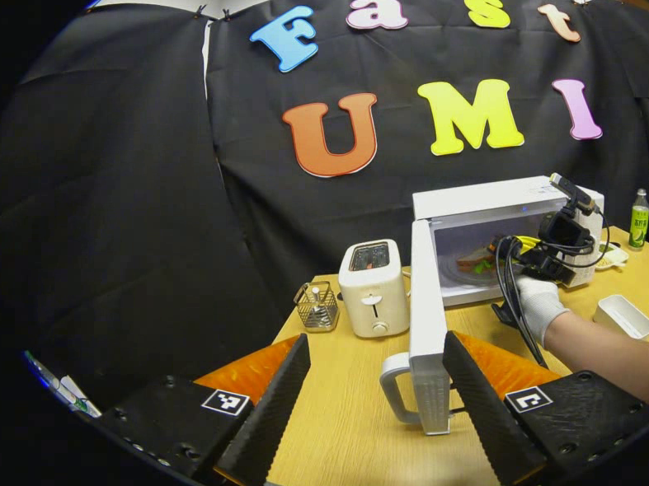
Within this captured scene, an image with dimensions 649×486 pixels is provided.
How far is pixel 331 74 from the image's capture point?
0.71m

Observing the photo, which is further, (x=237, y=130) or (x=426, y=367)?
(x=237, y=130)

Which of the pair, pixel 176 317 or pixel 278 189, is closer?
pixel 176 317

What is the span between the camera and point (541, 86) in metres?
0.54

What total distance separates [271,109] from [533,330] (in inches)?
37.09

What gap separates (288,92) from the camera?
750 mm

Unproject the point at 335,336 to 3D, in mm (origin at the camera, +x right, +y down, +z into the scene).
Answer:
(15, 228, 536)

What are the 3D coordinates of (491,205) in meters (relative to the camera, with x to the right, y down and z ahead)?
(0.303, -0.076, 0.409)

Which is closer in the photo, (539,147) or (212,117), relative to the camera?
(539,147)

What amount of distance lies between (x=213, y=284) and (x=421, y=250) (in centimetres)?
70.6

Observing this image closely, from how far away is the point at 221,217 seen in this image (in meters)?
0.84

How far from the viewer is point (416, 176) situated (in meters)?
0.77

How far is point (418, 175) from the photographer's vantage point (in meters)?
0.77

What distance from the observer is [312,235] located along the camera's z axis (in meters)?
0.87

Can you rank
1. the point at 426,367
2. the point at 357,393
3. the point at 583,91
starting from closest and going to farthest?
the point at 426,367 < the point at 357,393 < the point at 583,91

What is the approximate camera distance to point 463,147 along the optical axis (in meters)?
0.72

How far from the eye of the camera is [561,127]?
558 millimetres

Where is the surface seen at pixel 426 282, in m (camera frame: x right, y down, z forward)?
(0.100, 0.046, 0.244)

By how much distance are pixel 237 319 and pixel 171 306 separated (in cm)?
24.9

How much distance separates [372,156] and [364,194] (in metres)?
0.14

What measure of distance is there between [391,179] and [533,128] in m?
0.58

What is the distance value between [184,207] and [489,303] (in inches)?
34.59

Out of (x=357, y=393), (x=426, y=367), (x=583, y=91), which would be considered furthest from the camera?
(x=583, y=91)
